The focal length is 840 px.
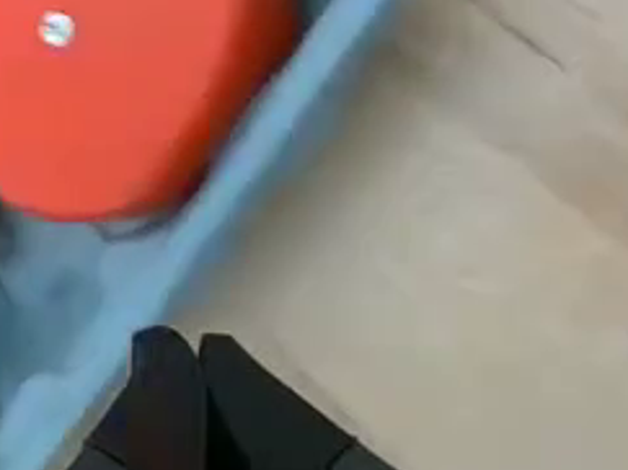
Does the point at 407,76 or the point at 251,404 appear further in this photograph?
the point at 407,76

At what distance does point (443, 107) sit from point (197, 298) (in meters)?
0.049

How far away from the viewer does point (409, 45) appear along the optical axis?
0.415 ft

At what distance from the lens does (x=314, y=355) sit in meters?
0.135

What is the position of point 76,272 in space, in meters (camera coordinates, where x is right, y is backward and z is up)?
(-0.039, -0.136, -0.006)

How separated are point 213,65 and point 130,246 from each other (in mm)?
37

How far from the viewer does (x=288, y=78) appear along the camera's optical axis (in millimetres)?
112

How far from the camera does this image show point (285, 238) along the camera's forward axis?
0.135 metres

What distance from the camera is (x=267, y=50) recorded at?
0.112 m

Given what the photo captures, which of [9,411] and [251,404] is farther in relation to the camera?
[9,411]

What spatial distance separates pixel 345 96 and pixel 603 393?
0.054m

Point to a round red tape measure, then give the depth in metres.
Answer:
(89, 14), 0.113 metres

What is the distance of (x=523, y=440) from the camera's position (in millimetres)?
125

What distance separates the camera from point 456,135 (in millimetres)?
125

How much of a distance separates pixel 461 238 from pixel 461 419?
0.026 metres

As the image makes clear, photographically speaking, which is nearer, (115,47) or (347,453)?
(347,453)

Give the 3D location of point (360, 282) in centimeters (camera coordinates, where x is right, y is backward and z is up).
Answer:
(0.6, -13.1, -0.7)

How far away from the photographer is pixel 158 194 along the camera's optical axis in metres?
0.115
